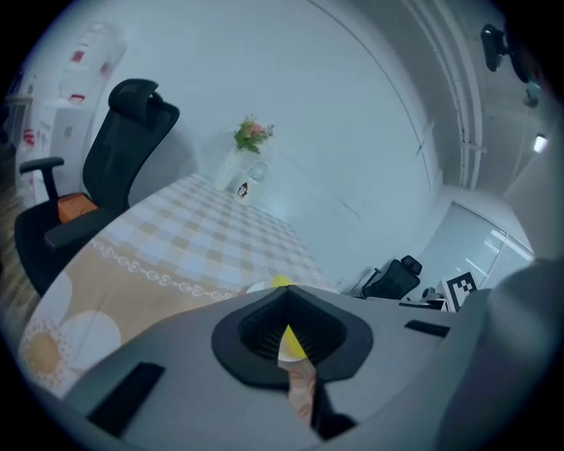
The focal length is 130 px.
- pixel (x=345, y=288) or pixel (x=255, y=270) farther away: pixel (x=345, y=288)
- pixel (x=351, y=255) to pixel (x=197, y=302) depth separation (millimeters): 1098
- farther item, pixel (x=345, y=227) vs pixel (x=305, y=191): pixel (x=345, y=227)
- pixel (x=306, y=220) distance from lens (millimeters): 921
- range pixel (x=197, y=302) to pixel (x=345, y=227) (millimeters): 1113
- pixel (x=345, y=288) / pixel (x=306, y=220) distance (millimeters): 1262
